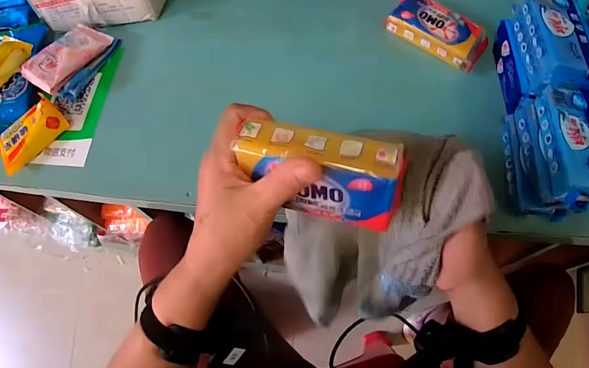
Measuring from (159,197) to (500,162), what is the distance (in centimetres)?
39.6

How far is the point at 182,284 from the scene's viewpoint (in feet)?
0.925

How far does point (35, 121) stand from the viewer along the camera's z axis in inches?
17.06

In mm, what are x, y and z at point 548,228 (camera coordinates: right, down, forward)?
(284, 47, 383)

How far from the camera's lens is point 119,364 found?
29.3 cm

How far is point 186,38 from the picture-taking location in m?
0.499

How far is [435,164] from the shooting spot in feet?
0.894

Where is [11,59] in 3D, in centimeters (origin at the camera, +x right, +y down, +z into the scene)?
(-39.9, -18.0, 44.7)

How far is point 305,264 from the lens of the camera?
408 mm

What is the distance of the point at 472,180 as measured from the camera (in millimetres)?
235

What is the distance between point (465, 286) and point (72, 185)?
44.4 cm

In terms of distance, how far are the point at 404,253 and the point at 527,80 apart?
247 mm

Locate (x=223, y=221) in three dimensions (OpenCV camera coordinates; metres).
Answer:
(-0.047, 0.025, 0.263)

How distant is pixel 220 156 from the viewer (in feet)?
0.877

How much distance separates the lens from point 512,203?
381 mm

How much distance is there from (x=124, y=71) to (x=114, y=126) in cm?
8.1
